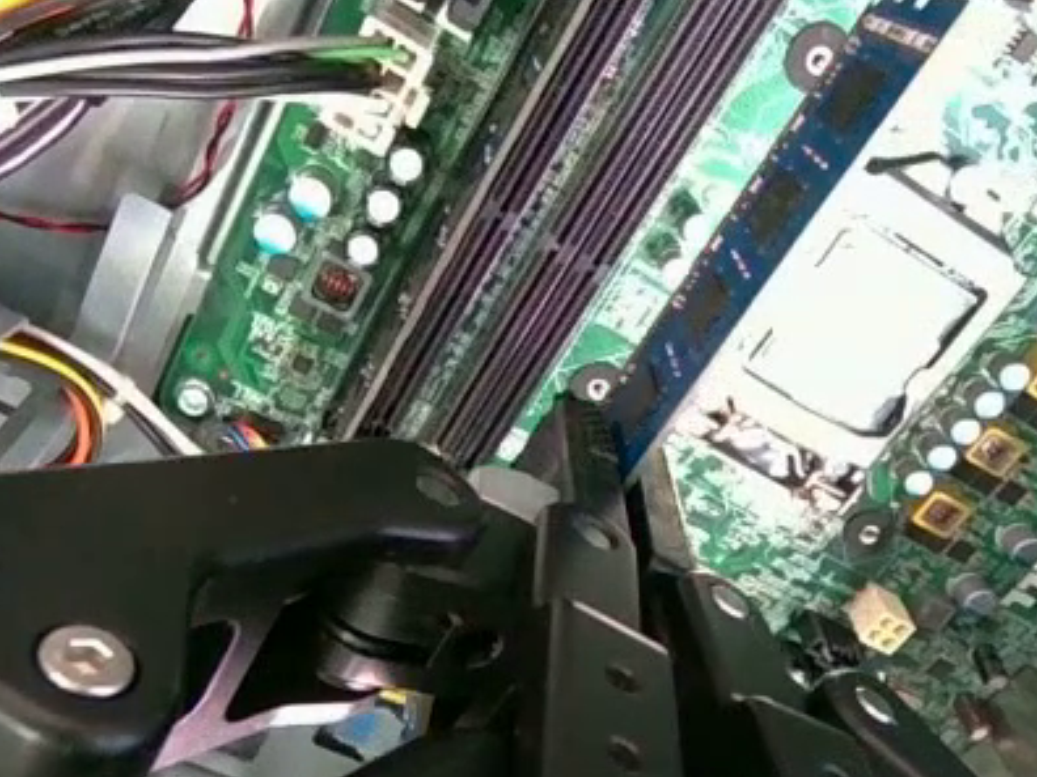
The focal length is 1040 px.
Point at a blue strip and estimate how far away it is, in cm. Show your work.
Pixel: (839, 121)
Edge pixels: (615, 436), (917, 6)
Size in pixels = sqrt((917 - 615)^2 + (436 - 6)^2) = 525 px
Actual size ≈ 7.0 cm
Distance from the camera = focal length * actual size / size in pixels = 1040 * 7.0 / 525 = 13.9 cm
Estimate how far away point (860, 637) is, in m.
0.246
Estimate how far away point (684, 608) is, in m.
0.126
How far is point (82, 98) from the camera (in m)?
0.139
